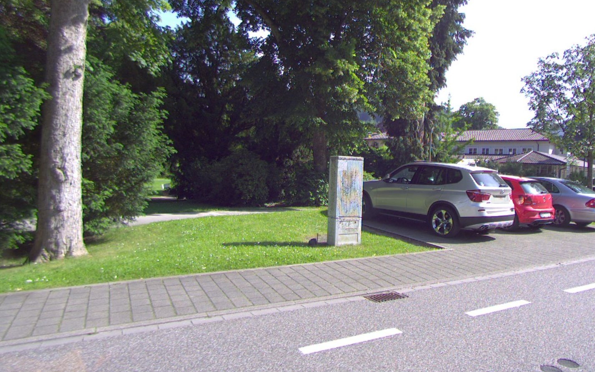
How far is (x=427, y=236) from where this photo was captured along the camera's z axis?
893 centimetres

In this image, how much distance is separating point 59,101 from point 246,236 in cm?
383

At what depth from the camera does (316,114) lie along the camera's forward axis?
64.2 feet

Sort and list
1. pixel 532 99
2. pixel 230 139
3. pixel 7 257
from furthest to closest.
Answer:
pixel 230 139 → pixel 532 99 → pixel 7 257

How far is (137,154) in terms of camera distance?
8.95 metres

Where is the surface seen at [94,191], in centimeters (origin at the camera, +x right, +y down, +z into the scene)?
(-440, 11, 945)

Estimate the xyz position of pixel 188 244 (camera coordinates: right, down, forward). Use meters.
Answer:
(-1.93, 1.00, 7.61)

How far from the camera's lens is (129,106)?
27.8 feet

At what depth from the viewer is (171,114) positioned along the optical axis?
24303 mm

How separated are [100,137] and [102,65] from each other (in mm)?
1303

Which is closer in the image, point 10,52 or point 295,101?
point 10,52

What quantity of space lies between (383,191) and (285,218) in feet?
8.68

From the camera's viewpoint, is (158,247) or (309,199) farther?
(309,199)

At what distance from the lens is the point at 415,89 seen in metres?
17.7

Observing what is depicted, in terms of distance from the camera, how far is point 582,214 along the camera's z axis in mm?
11307

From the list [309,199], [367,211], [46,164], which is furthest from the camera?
[309,199]

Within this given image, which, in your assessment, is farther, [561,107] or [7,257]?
[561,107]

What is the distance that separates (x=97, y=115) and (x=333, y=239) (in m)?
4.83

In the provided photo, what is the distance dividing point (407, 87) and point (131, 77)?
1509 centimetres

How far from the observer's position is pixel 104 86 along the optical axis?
7550 millimetres

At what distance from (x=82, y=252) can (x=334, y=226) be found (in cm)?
437

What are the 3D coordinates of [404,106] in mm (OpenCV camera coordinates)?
(4786, -3398, 17826)

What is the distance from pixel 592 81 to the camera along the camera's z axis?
12517mm
